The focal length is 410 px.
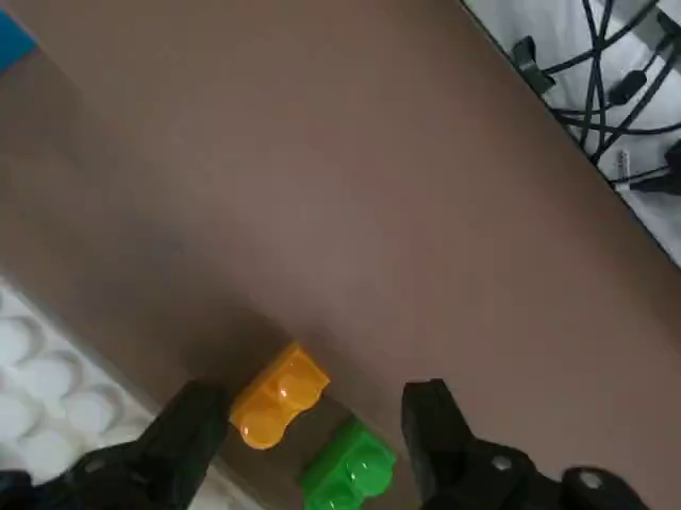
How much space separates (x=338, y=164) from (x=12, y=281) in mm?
234

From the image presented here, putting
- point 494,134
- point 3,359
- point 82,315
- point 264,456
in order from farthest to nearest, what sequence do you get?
point 494,134
point 264,456
point 82,315
point 3,359

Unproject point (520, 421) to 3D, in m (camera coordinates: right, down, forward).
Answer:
(0.145, 0.133, 0.335)

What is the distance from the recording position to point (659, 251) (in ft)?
1.172

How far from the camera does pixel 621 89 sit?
33.8 centimetres

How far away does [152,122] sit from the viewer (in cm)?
28.8

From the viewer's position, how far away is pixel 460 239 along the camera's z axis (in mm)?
327

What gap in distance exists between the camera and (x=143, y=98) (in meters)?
0.287

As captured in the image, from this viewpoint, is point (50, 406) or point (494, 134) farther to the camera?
point (494, 134)

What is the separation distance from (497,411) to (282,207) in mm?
236

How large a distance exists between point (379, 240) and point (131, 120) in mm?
196

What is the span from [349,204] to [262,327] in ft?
0.367

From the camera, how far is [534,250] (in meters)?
0.338

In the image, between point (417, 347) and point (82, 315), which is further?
point (417, 347)

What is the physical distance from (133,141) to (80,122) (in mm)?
36

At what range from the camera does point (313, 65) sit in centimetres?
30.8

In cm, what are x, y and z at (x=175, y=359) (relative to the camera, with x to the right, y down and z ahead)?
(-11.8, 7.0, 28.8)

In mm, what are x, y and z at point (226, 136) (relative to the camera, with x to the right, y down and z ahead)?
(-85, -89, 296)

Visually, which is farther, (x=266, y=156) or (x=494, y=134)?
(x=494, y=134)

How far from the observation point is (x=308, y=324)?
1.001ft

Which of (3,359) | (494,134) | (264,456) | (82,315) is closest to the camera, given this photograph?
(3,359)

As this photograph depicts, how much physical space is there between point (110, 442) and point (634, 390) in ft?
1.339

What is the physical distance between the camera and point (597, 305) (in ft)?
1.140
